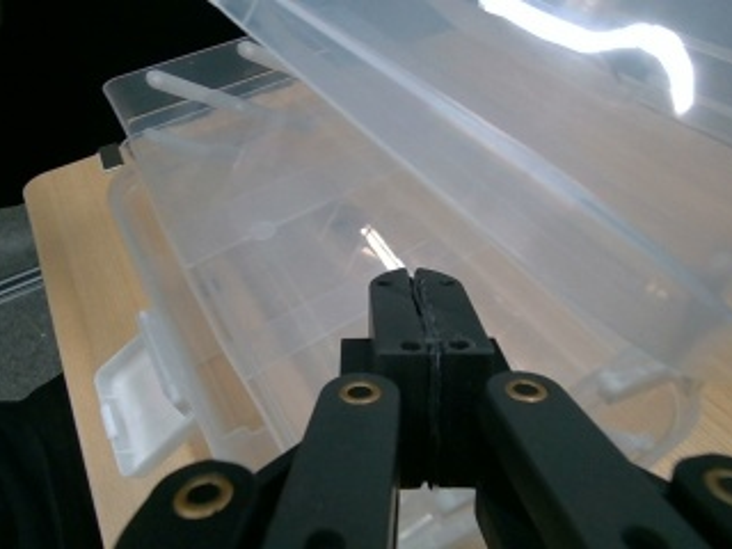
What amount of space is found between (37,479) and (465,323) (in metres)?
0.337

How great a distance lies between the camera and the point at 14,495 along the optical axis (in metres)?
0.292

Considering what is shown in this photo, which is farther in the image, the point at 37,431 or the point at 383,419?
the point at 37,431

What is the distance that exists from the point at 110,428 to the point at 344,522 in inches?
9.22

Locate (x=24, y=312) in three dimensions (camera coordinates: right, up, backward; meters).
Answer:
(-0.845, -0.093, -1.227)

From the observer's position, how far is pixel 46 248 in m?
0.442

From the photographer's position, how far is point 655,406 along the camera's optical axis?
29.6 centimetres

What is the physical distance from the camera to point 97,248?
1.435 ft

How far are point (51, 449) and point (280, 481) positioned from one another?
35.3cm

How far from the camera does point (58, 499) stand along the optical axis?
304mm

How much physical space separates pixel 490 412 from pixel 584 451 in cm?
1.4

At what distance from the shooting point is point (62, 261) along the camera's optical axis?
429 mm

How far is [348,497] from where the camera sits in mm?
51

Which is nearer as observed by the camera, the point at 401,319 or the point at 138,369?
the point at 401,319

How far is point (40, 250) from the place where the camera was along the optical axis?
0.439m

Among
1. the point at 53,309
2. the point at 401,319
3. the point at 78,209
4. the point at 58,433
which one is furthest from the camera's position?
the point at 78,209

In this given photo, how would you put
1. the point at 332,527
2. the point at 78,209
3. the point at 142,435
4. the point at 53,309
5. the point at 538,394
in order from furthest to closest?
the point at 78,209
the point at 53,309
the point at 142,435
the point at 538,394
the point at 332,527

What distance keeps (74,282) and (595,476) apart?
446mm

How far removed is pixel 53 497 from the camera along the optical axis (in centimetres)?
30.4

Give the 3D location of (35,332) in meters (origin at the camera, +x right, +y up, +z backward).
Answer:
(-0.786, -0.139, -1.181)

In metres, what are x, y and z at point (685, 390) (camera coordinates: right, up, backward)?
(0.195, -0.071, -0.300)

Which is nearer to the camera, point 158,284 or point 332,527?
point 332,527

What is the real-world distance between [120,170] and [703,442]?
545 millimetres
